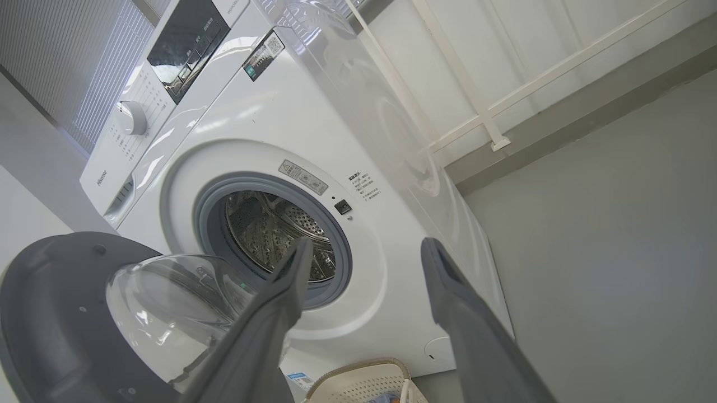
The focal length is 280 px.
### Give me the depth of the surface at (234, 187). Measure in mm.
464mm

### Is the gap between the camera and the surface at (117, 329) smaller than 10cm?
no

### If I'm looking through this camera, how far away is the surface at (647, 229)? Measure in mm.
548mm

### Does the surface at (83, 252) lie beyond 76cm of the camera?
no

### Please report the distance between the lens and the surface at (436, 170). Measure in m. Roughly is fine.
0.63m

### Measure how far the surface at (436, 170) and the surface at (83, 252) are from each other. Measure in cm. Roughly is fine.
61cm

